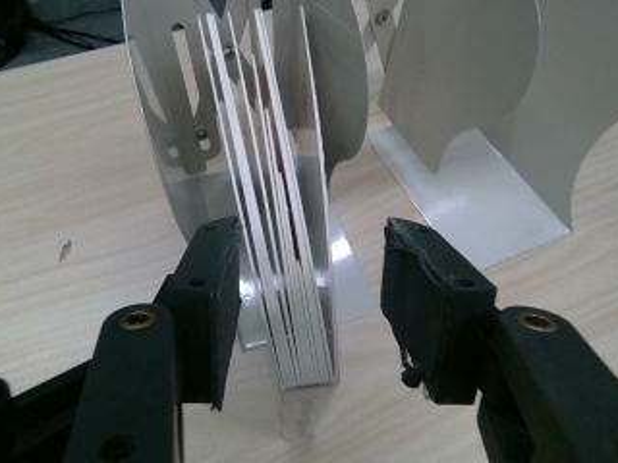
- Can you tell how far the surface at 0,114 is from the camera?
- roughly 332 millimeters
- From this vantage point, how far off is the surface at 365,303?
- roughly 258 millimeters
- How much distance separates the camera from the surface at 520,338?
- roughly 70 millimeters
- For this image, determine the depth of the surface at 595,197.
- roughly 313 millimeters
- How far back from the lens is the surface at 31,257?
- roughly 262 millimeters
